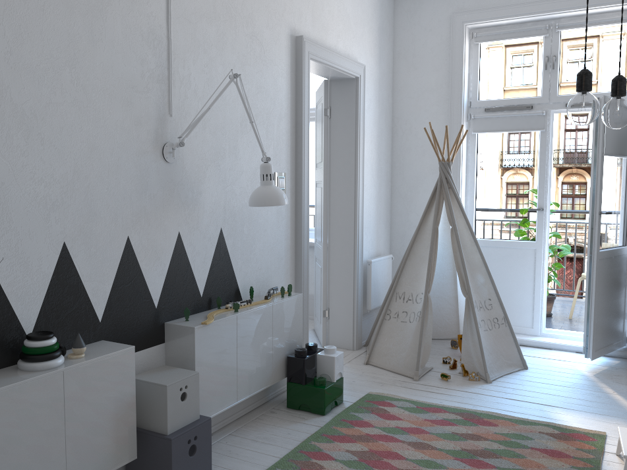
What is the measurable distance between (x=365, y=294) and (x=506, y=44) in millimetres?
2314

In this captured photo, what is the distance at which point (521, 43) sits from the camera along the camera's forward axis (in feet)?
15.3

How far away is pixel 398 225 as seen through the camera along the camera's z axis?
5.11m

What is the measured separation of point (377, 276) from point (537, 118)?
177cm

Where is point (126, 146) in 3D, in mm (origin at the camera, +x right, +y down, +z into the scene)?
(-773, -369, 2429)

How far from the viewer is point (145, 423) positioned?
2.39 m

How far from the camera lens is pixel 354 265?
175 inches

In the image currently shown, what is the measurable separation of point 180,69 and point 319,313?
102 inches

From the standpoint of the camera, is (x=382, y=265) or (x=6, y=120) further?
(x=382, y=265)

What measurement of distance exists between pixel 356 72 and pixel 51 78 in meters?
2.57

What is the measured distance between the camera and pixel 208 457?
252 centimetres

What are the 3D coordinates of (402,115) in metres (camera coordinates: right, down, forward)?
(0.76, -1.03, 5.02)

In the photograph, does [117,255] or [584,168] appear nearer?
[117,255]

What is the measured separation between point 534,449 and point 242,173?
201 centimetres

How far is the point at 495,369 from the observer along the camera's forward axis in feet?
12.8

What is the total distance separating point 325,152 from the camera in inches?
176

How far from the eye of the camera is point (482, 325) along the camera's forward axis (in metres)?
3.97

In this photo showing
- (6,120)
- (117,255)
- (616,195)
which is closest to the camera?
(6,120)

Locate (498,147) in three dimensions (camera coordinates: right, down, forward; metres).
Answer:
(1.52, -0.71, 4.79)

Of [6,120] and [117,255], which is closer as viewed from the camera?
[6,120]

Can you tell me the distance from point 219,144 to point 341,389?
5.08ft

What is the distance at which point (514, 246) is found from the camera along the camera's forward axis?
477cm

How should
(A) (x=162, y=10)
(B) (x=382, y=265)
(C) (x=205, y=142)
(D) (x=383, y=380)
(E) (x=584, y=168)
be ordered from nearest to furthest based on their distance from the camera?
1. (A) (x=162, y=10)
2. (C) (x=205, y=142)
3. (D) (x=383, y=380)
4. (B) (x=382, y=265)
5. (E) (x=584, y=168)
